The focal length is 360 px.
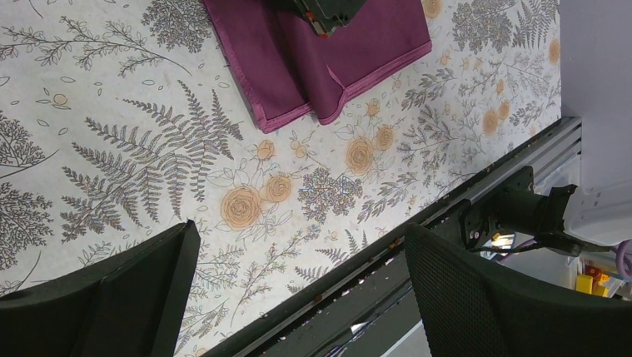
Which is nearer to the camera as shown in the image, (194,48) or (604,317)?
(604,317)

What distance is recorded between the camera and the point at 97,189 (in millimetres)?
254

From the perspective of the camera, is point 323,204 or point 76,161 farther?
point 323,204

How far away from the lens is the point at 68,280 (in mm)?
83

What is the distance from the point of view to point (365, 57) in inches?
14.53

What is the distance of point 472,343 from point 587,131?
2.693ft

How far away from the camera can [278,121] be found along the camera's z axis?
330 millimetres

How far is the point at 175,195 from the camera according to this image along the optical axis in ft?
0.945

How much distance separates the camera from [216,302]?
32.2 centimetres

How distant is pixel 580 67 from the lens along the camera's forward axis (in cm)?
68.9

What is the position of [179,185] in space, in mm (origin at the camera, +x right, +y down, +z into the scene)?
(-112, 6, 289)

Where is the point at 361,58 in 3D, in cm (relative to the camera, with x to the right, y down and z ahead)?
(4.6, -12.2, 36.7)

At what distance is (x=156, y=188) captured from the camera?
0.914 feet

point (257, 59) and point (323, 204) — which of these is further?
point (323, 204)

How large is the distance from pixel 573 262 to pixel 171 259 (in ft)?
3.108

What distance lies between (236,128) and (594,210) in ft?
1.306

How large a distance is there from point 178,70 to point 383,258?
318 millimetres

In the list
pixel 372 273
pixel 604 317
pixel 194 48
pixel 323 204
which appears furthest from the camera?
pixel 372 273

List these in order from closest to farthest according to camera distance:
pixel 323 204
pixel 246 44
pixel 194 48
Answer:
1. pixel 194 48
2. pixel 246 44
3. pixel 323 204

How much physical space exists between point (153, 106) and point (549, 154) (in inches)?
26.73

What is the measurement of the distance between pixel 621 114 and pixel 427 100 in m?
0.477

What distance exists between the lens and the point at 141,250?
0.345ft

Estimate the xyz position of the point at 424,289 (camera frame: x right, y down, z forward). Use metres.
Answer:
(0.037, 0.038, 0.124)
